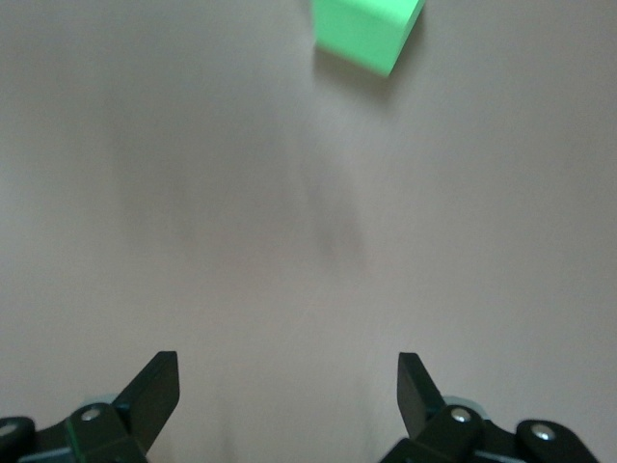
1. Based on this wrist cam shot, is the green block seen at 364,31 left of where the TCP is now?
No.
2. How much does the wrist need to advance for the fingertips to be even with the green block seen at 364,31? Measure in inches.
The green block seen at 364,31 is 3.4 inches ahead.
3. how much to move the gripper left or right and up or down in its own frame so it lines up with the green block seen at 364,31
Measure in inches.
It's 1.7 inches right and 7.3 inches up.
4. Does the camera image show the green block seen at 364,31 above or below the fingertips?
In the camera image, the green block seen at 364,31 is above the fingertips.
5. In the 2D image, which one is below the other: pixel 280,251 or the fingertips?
In the 2D image, the fingertips are below pixel 280,251.
